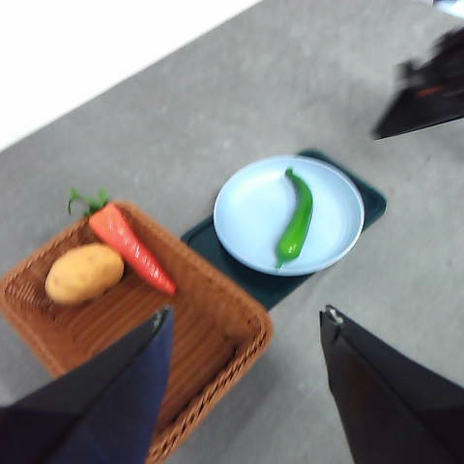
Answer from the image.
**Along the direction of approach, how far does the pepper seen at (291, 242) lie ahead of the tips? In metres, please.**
0.416m

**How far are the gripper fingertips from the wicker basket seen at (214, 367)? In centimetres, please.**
4.1cm

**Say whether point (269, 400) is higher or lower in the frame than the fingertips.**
lower

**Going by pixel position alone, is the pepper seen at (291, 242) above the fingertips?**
yes

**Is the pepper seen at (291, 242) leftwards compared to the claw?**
no

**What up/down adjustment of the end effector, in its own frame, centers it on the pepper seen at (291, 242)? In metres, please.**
down 0.140m

